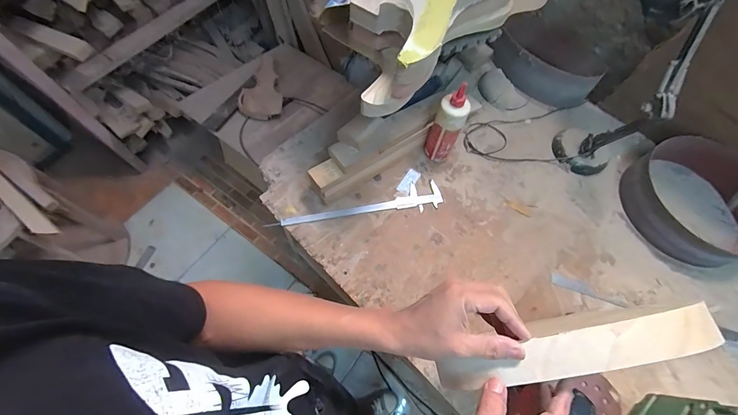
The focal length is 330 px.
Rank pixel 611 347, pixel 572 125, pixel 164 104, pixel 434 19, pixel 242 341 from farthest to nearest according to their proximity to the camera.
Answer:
pixel 164 104 > pixel 572 125 > pixel 434 19 > pixel 242 341 > pixel 611 347

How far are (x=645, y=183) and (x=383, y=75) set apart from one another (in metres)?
0.688

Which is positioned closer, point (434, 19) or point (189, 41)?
point (434, 19)

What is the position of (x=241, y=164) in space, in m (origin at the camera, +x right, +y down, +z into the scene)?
(-0.609, -0.207, 1.596)

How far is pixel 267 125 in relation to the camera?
1.332 meters

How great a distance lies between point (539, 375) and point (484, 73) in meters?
0.937

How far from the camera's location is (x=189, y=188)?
5.155 ft

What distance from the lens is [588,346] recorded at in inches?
12.60

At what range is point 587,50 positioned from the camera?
3.251 feet

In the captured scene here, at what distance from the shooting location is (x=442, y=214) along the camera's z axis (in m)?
0.811

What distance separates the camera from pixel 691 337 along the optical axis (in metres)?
0.307

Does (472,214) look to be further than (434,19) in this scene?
Yes

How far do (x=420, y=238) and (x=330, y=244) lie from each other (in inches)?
8.28

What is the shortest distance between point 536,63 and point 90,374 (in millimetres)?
1086

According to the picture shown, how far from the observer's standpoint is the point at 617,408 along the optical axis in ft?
2.104

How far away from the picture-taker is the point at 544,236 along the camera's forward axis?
0.792m

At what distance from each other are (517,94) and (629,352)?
0.839 meters

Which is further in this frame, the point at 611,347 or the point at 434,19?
the point at 434,19

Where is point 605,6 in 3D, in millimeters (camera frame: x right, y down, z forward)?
(635, -541, 894)

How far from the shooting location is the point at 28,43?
1.004 meters

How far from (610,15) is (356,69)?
2.501 ft

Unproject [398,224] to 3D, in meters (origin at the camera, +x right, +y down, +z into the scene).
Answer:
(0.070, 0.040, 0.793)

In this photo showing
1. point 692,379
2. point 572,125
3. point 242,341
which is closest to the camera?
point 242,341
